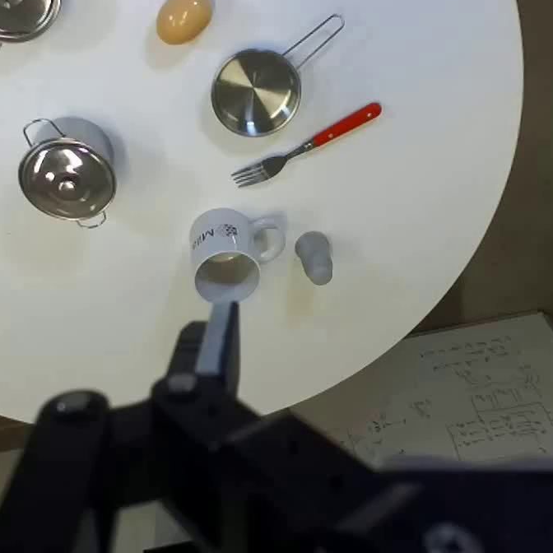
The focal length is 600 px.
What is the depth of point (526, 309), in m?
1.905
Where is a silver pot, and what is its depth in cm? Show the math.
Location: (66, 175)
Endpoints: (62, 219), (75, 118)
Apparent span = √((75 − 62)² + (219 − 118)²) = 102 px
Actual span ≈ 11.2 cm
Depth = focal length × actual span / apparent span = 600 × 11.2 / 102 = 65.9 cm
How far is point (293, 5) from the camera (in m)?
0.629
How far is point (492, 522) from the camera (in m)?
0.086
